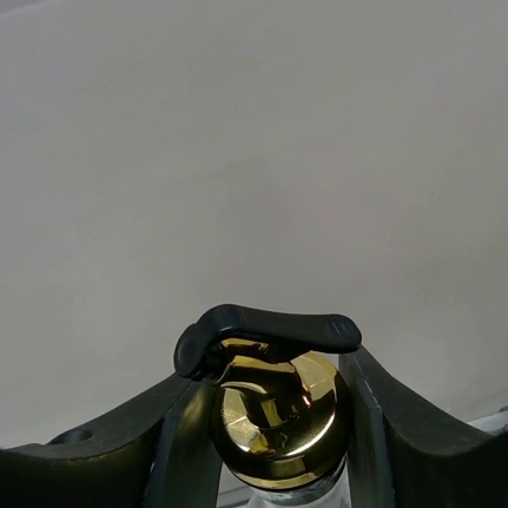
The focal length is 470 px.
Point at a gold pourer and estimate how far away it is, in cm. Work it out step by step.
Location: (281, 411)
Endpoints: (255, 486), (270, 312)
Size in pixels = sqrt((270 - 255)^2 + (486 - 312)^2) = 175 px
True size: about 4.0 cm
Depth = focal length * true size / size in pixels = 470 * 4.0 / 175 = 10.7 cm
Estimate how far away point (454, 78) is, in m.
0.325
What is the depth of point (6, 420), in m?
0.468
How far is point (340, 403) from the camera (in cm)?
10.9
